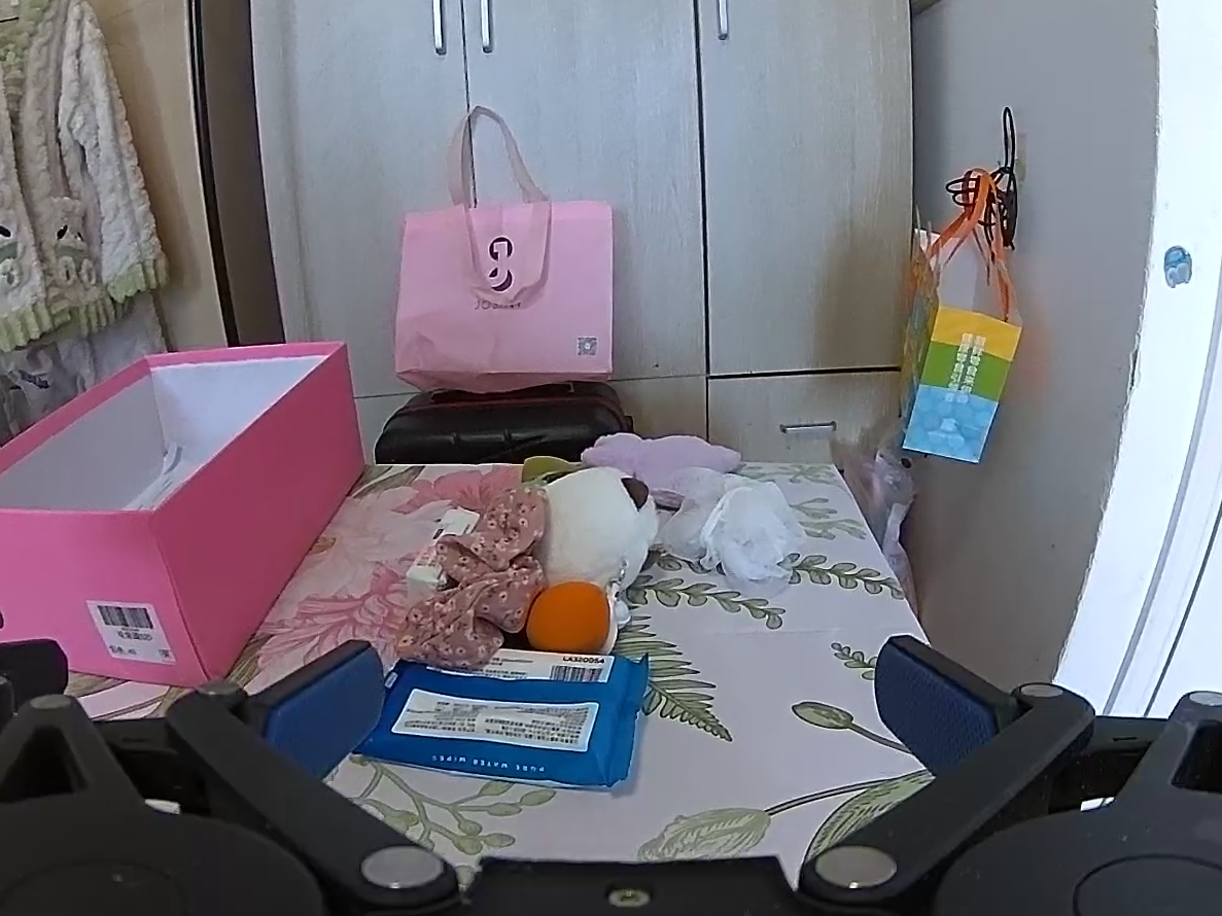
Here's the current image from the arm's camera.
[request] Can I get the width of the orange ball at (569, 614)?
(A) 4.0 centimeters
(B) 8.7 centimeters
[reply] A
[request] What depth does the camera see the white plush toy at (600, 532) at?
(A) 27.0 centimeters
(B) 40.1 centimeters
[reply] B
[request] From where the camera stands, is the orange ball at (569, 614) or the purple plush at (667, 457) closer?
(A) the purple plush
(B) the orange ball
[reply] B
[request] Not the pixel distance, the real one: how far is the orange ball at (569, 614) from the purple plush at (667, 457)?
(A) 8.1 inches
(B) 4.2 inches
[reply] A
